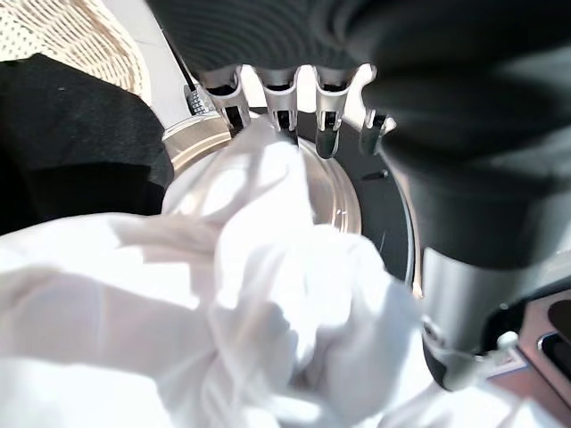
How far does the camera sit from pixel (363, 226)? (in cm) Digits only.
31.1
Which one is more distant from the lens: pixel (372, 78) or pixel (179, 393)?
pixel (179, 393)
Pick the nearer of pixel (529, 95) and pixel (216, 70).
pixel (529, 95)
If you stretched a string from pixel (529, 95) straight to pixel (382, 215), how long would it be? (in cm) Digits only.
26.7
